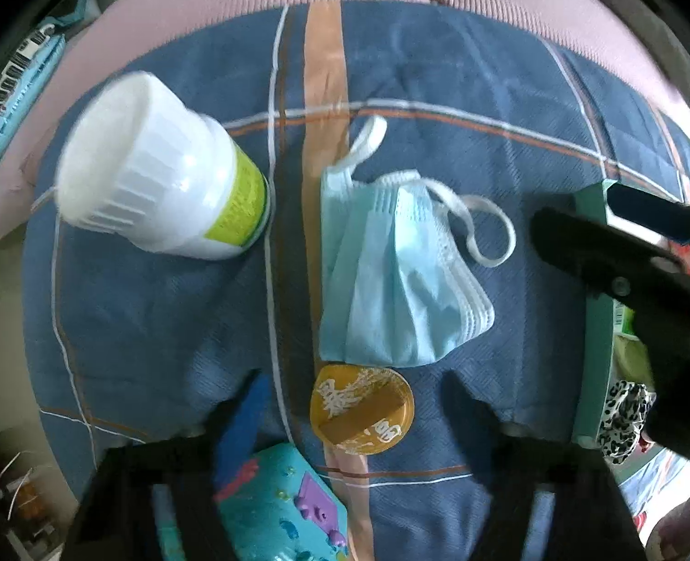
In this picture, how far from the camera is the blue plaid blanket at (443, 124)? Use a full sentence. Looking through the camera, the blue plaid blanket at (443, 124) is about 13.1 centimeters away.
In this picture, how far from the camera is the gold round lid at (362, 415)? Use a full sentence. Looking through the camera, the gold round lid at (362, 415) is about 11.3 centimeters away.
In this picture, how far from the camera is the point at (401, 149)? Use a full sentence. Looking through the camera, the point at (401, 149) is about 13.1 centimeters away.
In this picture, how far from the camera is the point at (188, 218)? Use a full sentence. Looking through the camera, the point at (188, 218) is about 9.1 centimeters away.
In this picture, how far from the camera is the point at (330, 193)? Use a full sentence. Looking through the camera, the point at (330, 193) is about 12.9 centimeters away.
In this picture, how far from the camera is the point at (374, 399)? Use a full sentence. Looking through the camera, the point at (374, 399) is about 11.3 centimeters away.
